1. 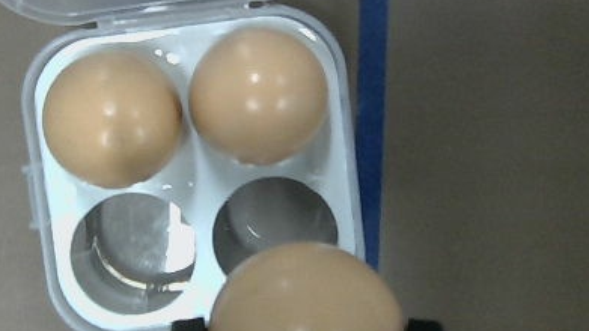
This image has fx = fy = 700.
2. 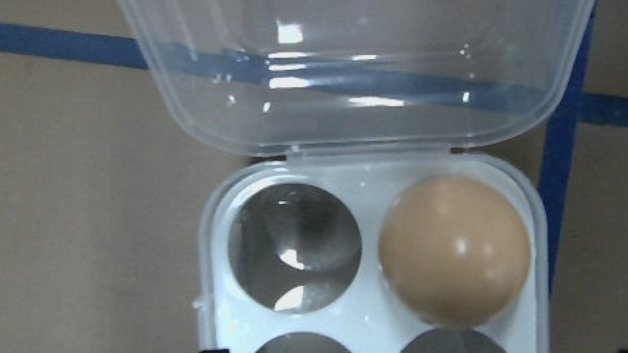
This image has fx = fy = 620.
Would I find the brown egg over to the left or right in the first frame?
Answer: left
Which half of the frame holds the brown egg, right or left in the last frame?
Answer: right
